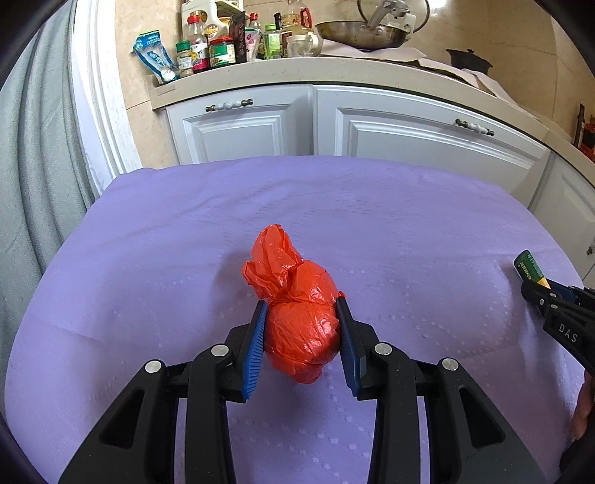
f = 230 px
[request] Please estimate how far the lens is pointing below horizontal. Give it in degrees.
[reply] 44
